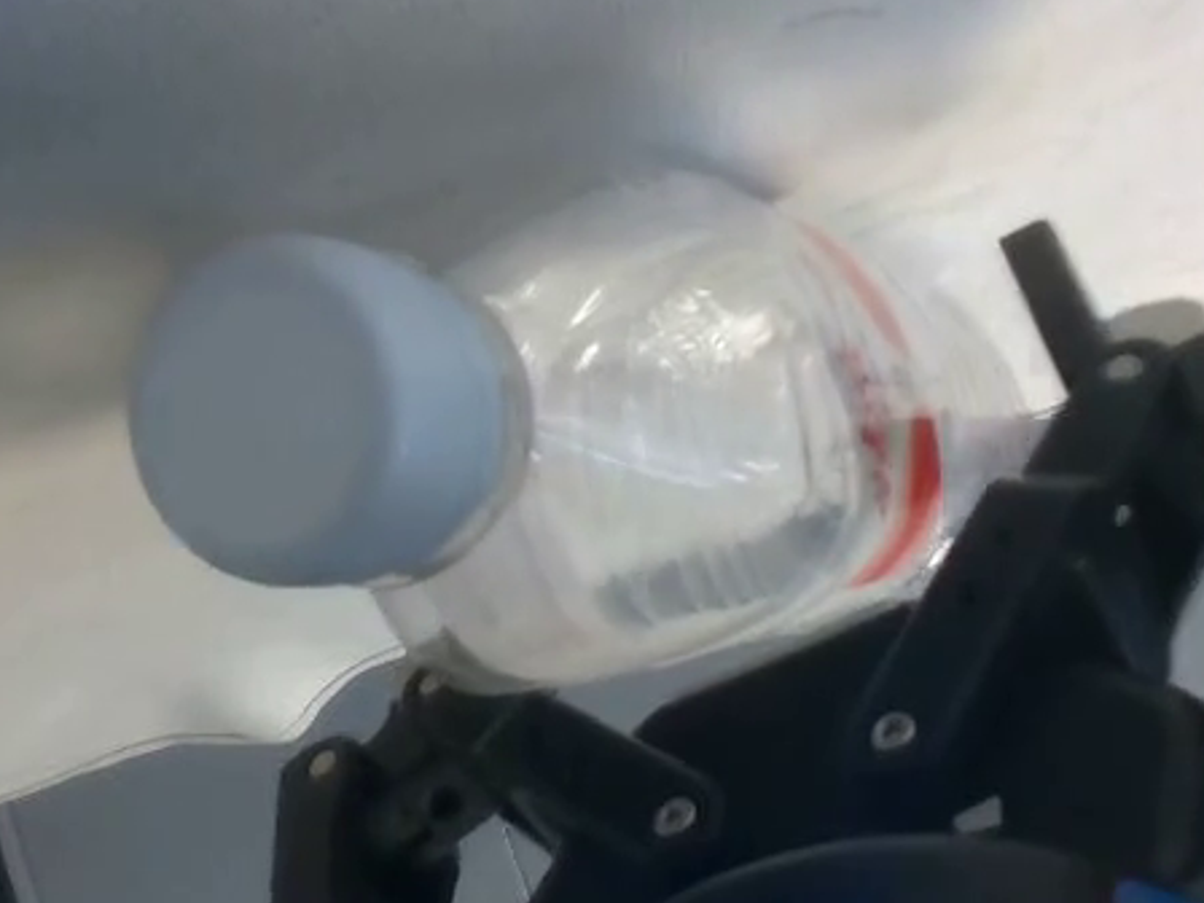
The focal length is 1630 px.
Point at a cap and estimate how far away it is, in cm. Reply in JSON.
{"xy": [321, 391], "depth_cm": 14.4}
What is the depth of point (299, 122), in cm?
16.3
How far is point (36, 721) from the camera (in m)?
0.517
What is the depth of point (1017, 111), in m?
0.245
